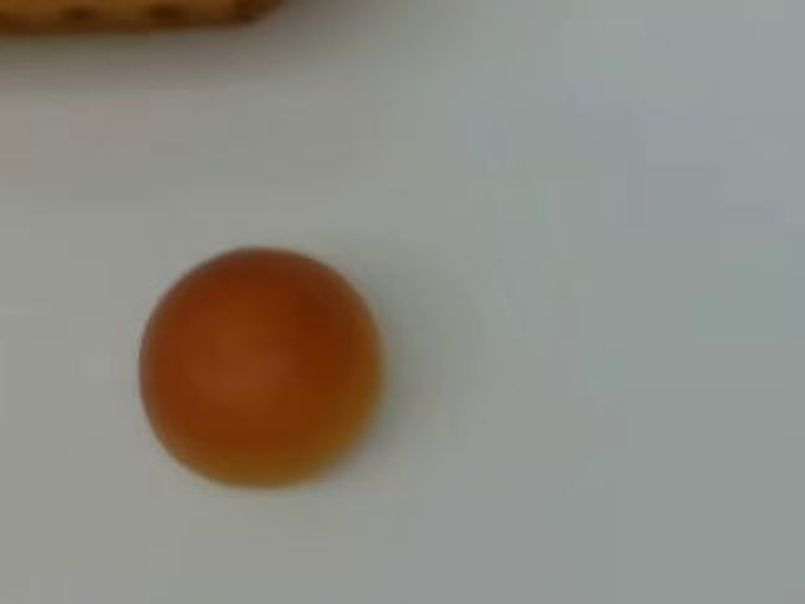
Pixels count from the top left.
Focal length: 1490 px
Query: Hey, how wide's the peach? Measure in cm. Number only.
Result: 6.4
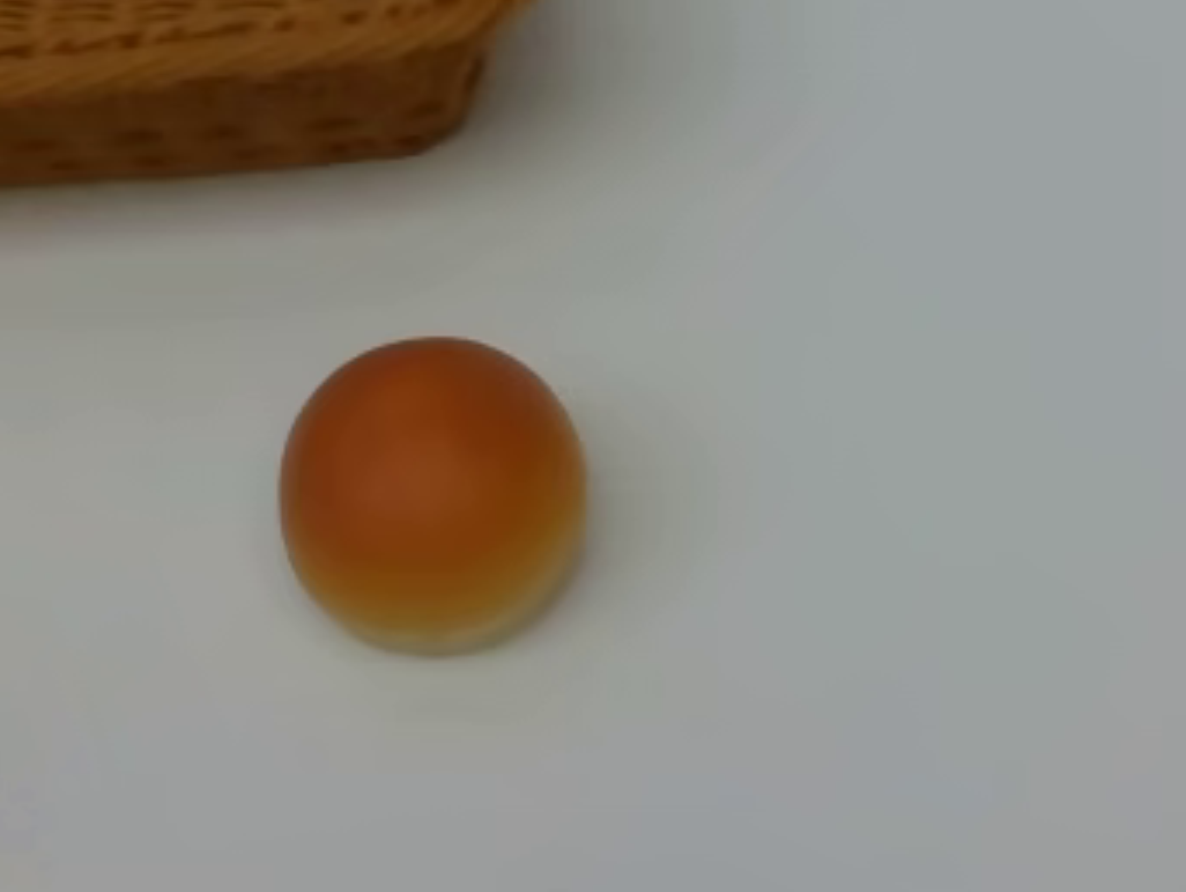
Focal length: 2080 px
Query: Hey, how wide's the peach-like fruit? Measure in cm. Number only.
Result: 6.4
